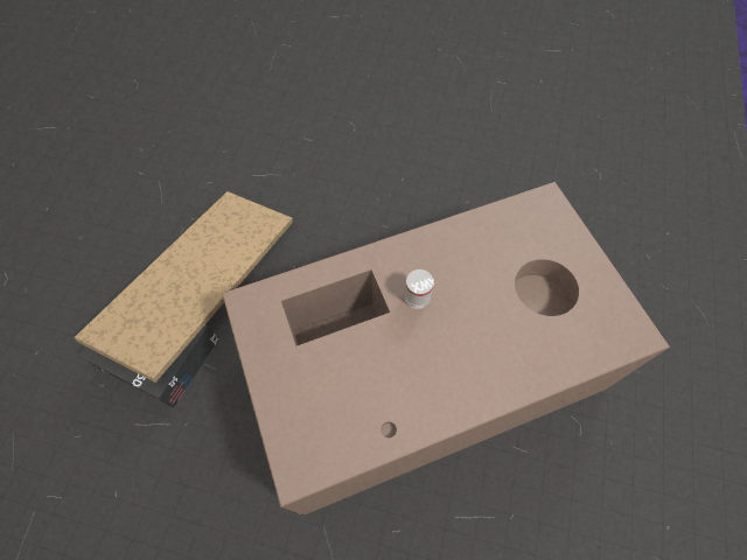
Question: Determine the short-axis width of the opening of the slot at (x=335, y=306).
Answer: Approx. 2.4 cm

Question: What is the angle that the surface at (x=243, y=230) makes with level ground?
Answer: Approx. 13 deg

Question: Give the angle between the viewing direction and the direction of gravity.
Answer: Approx. 27 deg

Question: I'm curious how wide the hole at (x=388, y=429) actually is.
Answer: Approx. 0.7 cm

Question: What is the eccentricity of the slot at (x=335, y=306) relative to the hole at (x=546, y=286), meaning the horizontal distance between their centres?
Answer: Approx. 9.9 cm

